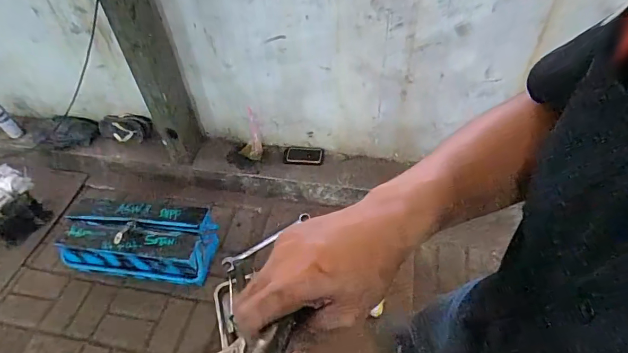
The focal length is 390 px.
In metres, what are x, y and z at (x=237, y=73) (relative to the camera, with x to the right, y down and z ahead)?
(-0.302, -0.410, 1.547)

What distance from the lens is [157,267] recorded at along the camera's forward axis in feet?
4.654

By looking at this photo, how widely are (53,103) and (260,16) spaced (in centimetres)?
137.5

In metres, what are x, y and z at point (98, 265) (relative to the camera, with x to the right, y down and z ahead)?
(-0.816, 0.338, 1.489)

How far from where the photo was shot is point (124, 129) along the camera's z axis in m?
1.843

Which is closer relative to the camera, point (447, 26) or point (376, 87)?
point (447, 26)

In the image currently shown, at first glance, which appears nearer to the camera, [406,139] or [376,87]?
[376,87]

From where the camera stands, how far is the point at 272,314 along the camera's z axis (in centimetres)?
23.8

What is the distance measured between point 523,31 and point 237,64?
986 millimetres

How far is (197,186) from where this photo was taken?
1744 mm

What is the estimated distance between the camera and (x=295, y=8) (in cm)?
129.0

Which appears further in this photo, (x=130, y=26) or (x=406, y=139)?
(x=406, y=139)

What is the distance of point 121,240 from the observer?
1374 millimetres

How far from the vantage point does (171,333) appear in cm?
137.1

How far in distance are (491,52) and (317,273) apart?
4.084 ft

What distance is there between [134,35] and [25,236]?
101.8cm

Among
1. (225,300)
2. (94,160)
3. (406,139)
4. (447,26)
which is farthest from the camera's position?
(94,160)

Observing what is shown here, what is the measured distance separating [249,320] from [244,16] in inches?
51.59

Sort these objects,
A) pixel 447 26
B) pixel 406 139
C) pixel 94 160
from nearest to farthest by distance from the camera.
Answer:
pixel 447 26 → pixel 406 139 → pixel 94 160

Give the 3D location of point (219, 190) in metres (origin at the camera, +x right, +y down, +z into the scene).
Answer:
(-0.417, 0.061, 1.738)

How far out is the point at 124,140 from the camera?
73.00 inches

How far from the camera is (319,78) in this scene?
4.805 feet

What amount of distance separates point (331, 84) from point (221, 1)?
481 millimetres
